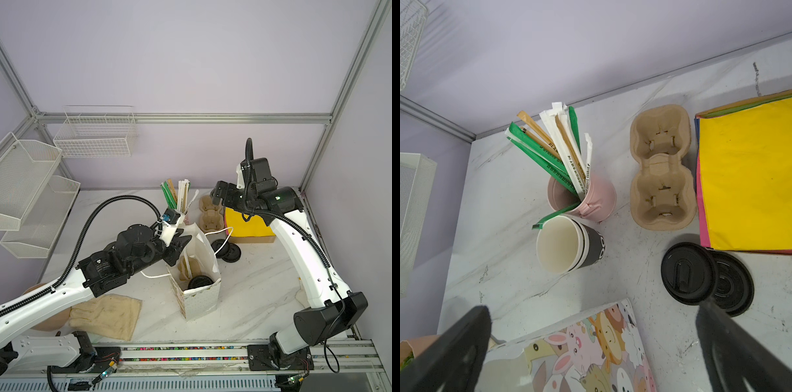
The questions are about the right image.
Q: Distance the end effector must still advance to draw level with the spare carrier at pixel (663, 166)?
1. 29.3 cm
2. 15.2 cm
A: 1
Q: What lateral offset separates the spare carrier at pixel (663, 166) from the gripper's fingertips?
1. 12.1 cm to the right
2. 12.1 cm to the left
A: 1
